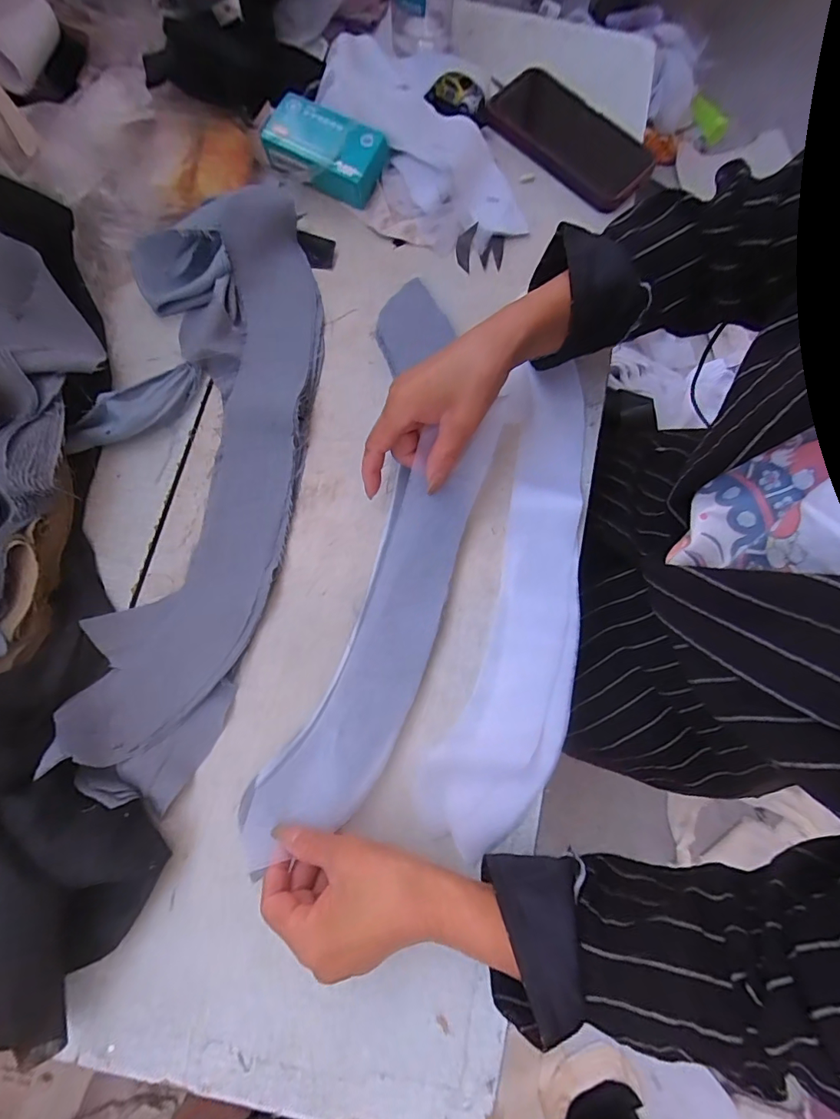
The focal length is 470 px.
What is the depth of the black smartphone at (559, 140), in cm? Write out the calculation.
Opposite edges: (501, 88), (636, 190)
Actual size parallel to the image plane ≈ 17.1 cm
Size in pixels = √((636 - 501)² + (190 - 88)²) = 169 px
Distance = focal length × actual size / size in pixels = 470 × 17.1 / 169 = 47.6 cm
